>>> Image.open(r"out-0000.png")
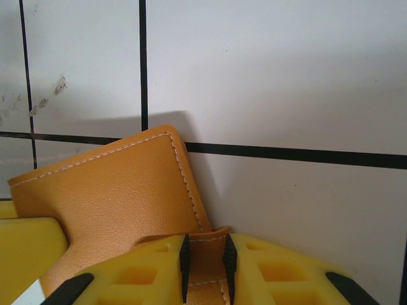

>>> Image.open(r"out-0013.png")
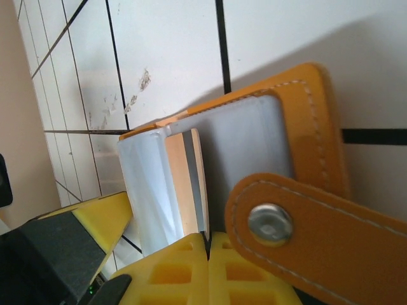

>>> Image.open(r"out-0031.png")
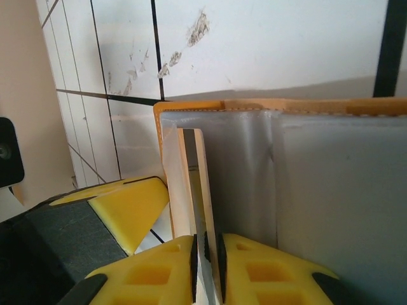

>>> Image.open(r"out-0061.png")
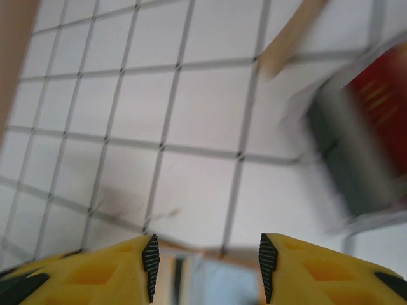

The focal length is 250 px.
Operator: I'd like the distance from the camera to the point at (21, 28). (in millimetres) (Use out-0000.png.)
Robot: It's roughly 157 mm from the lens.
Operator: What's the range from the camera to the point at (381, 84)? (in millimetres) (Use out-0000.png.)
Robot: Its depth is about 69 mm.
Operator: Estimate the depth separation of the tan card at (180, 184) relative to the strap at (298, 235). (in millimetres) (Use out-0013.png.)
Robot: Roughly 68 mm farther from the camera.
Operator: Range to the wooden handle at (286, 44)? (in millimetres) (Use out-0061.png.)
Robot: Roughly 206 mm from the viewpoint.
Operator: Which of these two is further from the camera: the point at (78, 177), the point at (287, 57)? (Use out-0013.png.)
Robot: Looks like the point at (78, 177).
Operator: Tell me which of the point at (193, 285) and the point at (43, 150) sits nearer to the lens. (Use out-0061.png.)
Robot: The point at (193, 285).
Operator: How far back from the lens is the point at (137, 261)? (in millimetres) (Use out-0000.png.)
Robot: The point at (137, 261) sits about 70 mm away.
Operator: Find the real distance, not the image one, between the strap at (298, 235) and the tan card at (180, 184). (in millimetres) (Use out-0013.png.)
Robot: That's roughly 74 mm.
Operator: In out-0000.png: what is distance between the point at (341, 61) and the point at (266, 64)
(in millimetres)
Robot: Looks like 22 mm.
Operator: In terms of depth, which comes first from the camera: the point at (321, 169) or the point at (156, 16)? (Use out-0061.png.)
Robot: The point at (321, 169) is nearer.
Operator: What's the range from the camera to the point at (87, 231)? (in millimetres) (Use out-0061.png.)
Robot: It's about 335 mm away.
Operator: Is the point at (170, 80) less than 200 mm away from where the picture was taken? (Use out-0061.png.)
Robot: no
